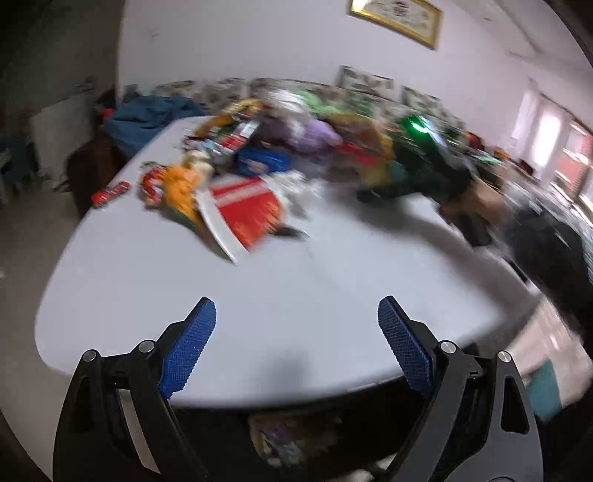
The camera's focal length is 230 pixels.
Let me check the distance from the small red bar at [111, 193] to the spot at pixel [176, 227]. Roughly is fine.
16 centimetres
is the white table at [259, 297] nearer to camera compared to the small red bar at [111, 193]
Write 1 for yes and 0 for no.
1
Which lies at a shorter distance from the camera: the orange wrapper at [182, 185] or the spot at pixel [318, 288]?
The spot at pixel [318, 288]
